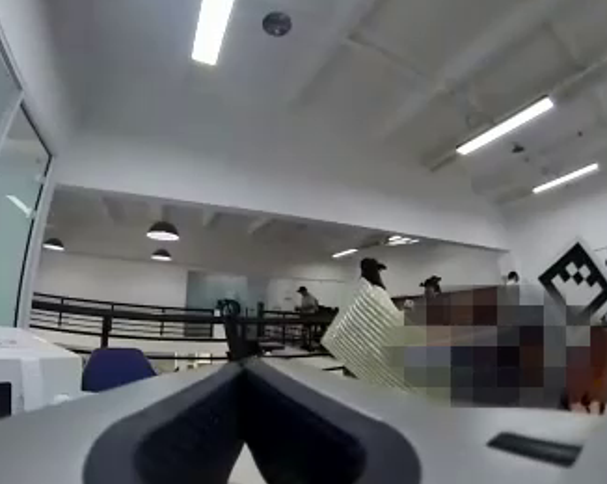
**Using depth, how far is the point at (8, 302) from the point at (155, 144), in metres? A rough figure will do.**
2.07m

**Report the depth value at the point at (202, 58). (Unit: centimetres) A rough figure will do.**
177cm

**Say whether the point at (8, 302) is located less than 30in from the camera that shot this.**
No

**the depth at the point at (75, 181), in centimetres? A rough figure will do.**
208cm

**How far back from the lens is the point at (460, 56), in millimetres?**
2416mm

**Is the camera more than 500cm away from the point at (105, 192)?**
No

